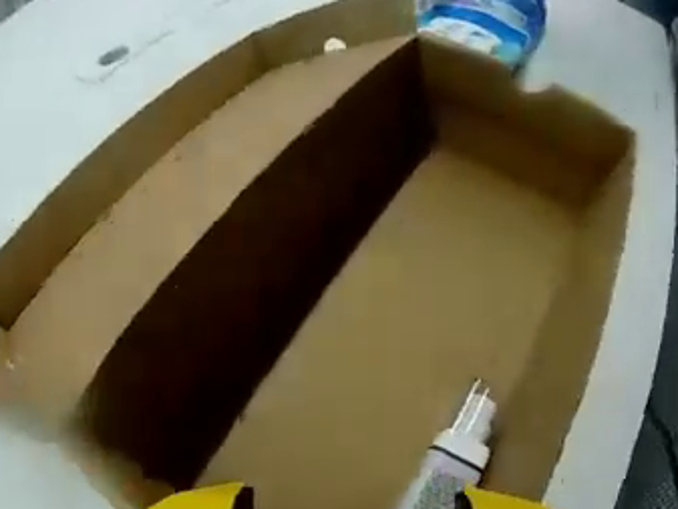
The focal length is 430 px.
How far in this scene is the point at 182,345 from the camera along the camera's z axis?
0.167 meters

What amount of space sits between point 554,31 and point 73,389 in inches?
23.70

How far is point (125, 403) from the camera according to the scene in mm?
146

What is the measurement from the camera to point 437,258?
0.837ft

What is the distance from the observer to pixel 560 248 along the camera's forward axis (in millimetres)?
261

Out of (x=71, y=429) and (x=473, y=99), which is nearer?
(x=71, y=429)

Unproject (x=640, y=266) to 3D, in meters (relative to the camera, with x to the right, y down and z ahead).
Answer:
(0.222, 0.004, 0.256)

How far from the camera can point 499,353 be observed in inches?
8.72

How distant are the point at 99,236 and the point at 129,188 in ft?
0.179

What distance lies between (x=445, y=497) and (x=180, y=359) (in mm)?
130

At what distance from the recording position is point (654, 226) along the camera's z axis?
0.910 feet

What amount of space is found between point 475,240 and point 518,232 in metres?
0.033

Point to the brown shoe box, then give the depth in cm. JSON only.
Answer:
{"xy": [296, 274], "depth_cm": 23.1}

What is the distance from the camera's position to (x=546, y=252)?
0.259m

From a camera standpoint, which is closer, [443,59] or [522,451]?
[522,451]

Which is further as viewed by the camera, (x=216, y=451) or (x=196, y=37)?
(x=196, y=37)

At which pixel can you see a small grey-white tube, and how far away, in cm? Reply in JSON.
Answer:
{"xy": [429, 499], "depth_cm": 15.7}

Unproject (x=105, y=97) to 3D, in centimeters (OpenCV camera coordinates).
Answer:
(-23.8, -16.5, 36.6)

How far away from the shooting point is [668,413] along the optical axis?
0.216 metres
